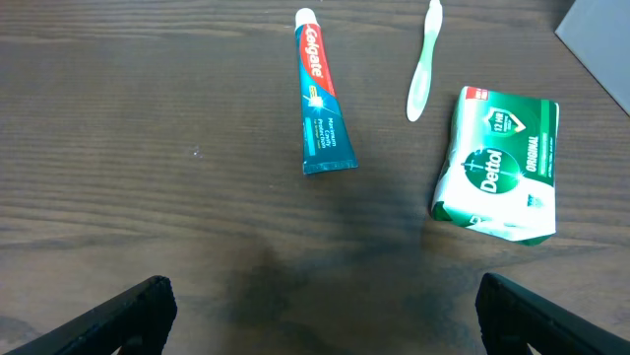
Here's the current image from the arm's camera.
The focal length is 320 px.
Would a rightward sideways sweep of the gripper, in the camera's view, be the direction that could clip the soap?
Yes
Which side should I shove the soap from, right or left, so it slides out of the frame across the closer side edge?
Left
